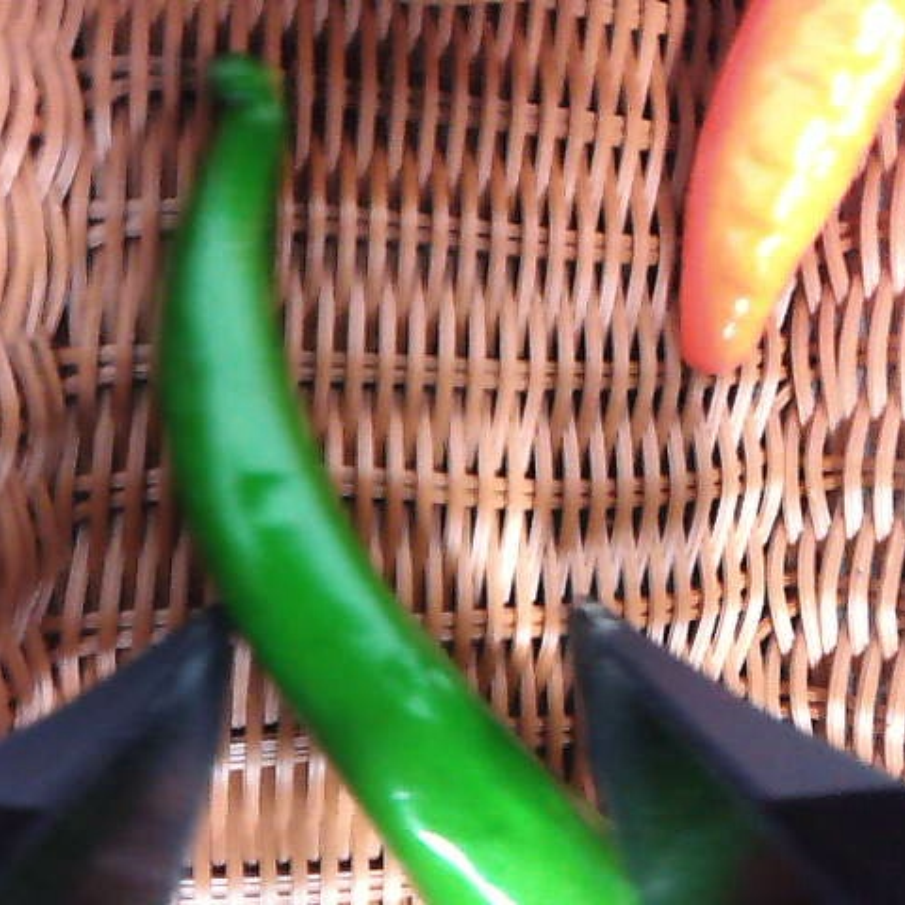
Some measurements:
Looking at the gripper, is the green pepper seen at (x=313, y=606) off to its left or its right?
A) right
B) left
B
